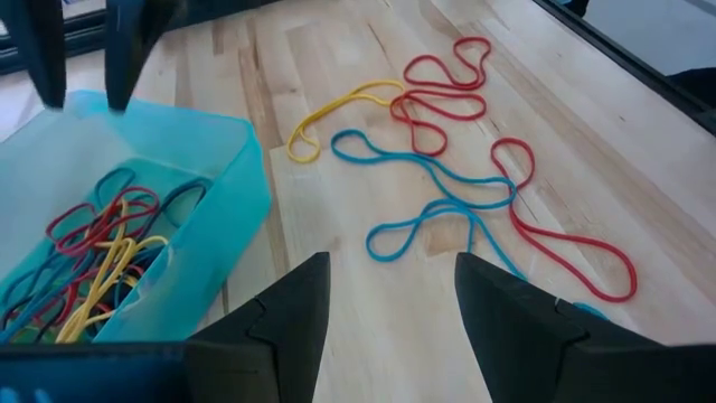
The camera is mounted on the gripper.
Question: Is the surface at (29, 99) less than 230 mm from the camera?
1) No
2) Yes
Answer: 1

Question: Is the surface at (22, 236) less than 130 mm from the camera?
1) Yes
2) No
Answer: 2

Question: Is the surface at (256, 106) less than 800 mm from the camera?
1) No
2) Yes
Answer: 2

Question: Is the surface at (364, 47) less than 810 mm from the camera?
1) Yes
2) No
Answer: 1

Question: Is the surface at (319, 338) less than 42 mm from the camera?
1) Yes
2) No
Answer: 2

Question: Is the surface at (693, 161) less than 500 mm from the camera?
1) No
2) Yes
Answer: 2

